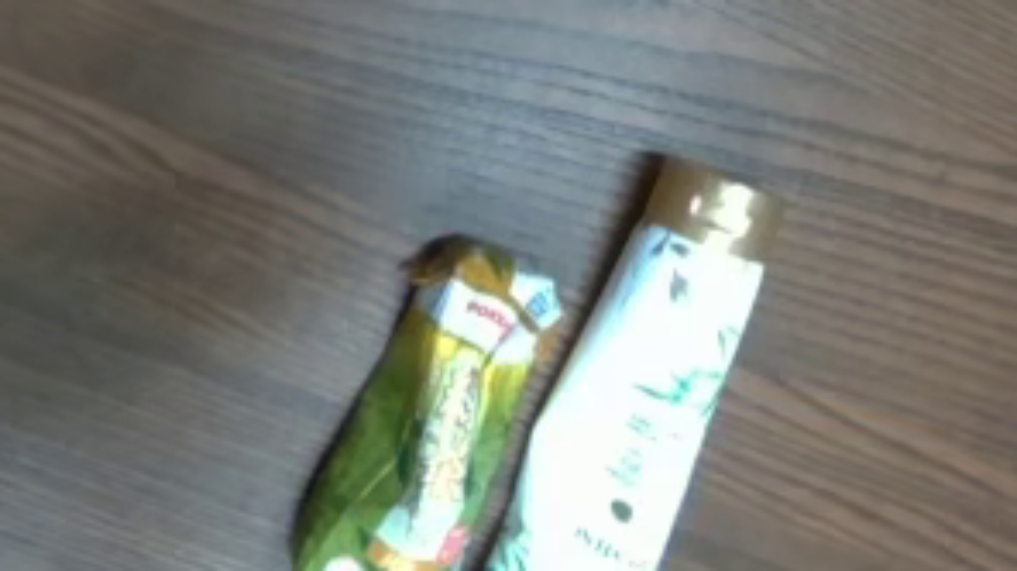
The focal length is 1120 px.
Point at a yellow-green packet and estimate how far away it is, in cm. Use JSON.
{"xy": [403, 486], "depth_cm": 37.8}
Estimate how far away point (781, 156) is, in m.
0.448
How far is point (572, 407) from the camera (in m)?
0.411
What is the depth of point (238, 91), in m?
0.408
